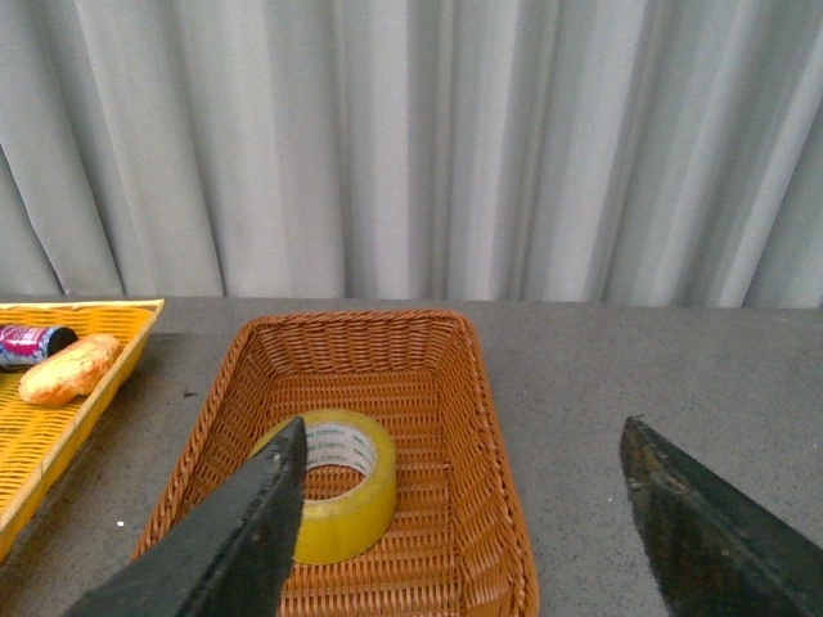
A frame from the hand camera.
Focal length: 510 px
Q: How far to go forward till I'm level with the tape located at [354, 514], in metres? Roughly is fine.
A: 0.15 m
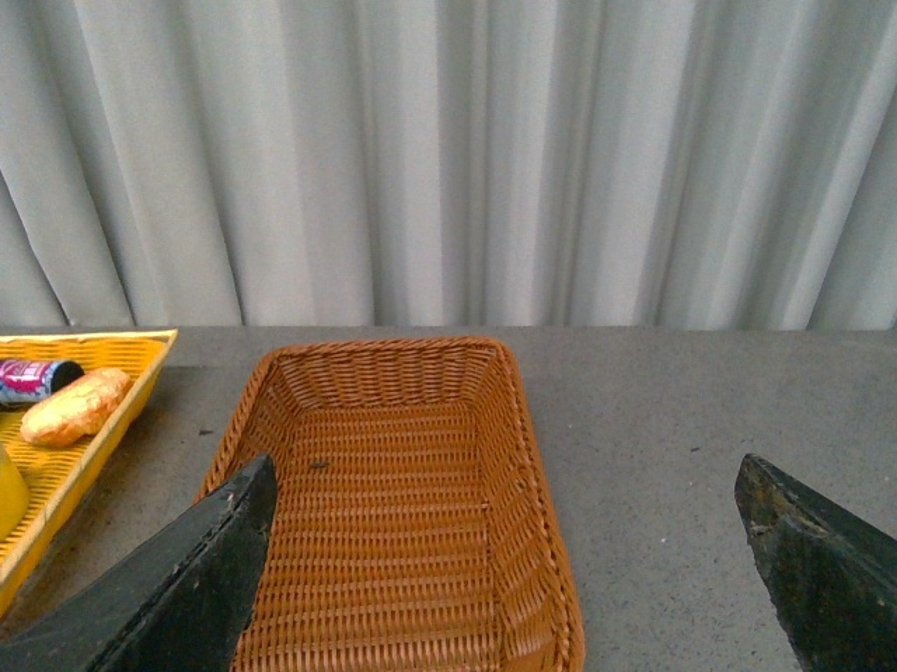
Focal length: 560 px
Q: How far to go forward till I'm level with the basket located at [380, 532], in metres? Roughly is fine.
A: 0.22 m
